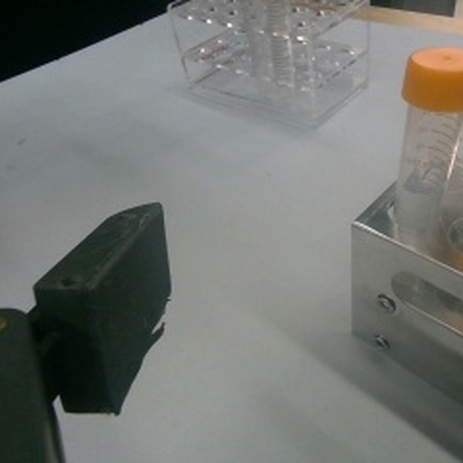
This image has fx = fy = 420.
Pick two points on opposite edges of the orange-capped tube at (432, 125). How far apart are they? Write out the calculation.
True size ≈ 6.1 cm
Opposite edges: (405, 242), (450, 48)
Size in pixels = √((450 − 405)² + (242 − 48)²) = 199 px
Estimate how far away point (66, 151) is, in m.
0.347
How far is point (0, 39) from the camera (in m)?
0.616
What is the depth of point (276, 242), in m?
0.249
